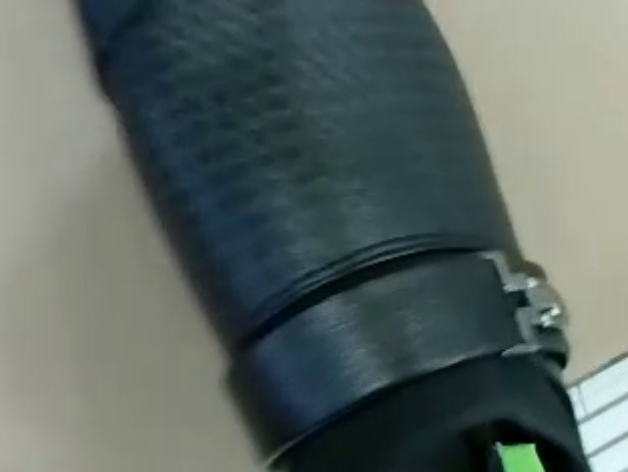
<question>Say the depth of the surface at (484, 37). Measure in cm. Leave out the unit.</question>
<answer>21.1</answer>
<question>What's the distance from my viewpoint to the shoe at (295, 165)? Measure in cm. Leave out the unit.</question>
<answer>15.0</answer>
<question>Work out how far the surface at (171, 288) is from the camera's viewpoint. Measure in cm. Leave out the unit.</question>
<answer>21.7</answer>
